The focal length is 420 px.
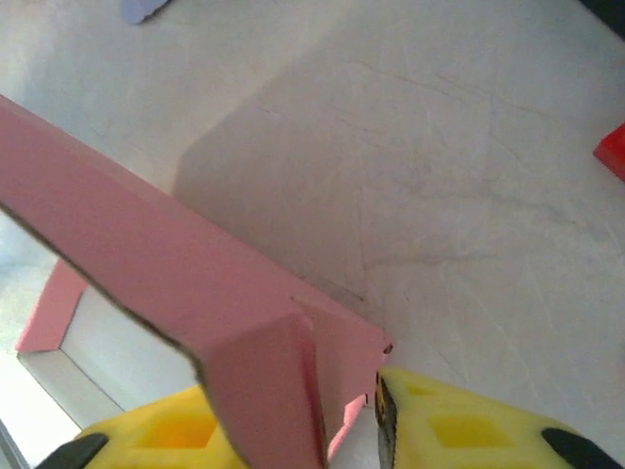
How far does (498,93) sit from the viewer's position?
0.636 feet

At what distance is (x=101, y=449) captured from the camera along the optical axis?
6.1 centimetres

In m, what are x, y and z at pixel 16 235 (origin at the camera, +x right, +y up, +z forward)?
(-0.252, 0.000, 0.355)

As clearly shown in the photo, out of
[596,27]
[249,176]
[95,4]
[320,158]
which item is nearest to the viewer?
[596,27]

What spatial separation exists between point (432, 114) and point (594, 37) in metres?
0.073

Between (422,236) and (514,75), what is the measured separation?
0.085 metres

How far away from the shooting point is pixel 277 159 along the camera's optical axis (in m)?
0.245

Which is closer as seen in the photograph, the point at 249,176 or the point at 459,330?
the point at 459,330

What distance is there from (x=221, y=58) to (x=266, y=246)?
127 millimetres

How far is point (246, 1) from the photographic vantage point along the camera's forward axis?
0.857 feet

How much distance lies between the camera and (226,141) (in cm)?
26.2

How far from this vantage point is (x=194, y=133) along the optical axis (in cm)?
27.4

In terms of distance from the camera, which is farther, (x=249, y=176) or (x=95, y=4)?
(x=95, y=4)

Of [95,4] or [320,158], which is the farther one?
[95,4]

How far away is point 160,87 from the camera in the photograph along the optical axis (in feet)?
0.953

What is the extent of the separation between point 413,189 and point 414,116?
1.46 inches

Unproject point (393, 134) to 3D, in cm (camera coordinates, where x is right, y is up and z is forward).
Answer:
(4.2, 5.1, 21.5)

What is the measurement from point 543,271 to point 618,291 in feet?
0.092

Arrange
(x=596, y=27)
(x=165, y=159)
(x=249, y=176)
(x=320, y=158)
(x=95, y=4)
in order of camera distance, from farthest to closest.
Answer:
(x=95, y=4) → (x=165, y=159) → (x=249, y=176) → (x=320, y=158) → (x=596, y=27)

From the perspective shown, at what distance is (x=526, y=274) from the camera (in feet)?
0.606

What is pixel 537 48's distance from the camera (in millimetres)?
188

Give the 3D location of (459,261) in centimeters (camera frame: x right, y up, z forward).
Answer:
(6.9, -1.3, 19.8)

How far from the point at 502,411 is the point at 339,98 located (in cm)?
19.2
